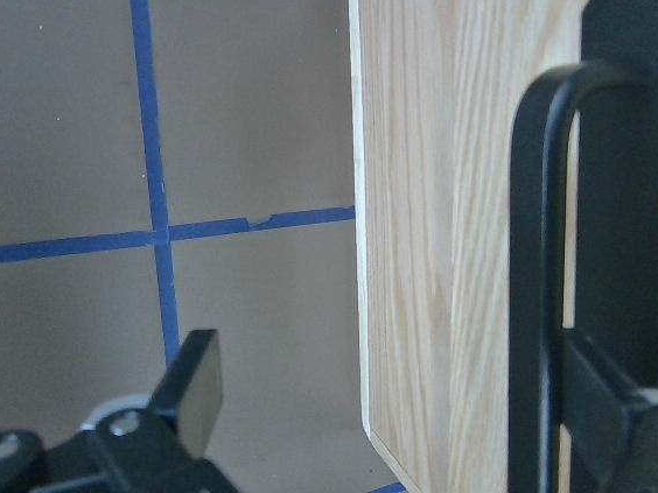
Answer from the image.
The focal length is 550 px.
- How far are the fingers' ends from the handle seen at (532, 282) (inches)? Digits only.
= 2
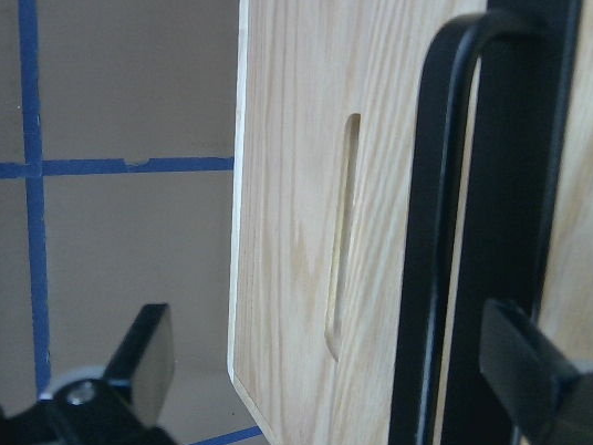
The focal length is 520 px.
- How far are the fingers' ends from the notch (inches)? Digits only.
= 4
